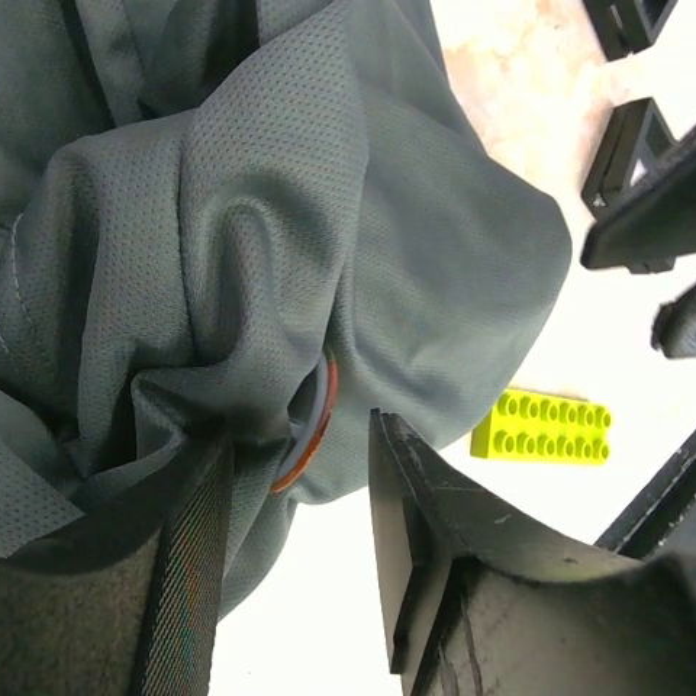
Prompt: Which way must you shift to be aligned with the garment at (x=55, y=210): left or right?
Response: left

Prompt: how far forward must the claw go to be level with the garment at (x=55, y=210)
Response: 0.4 in

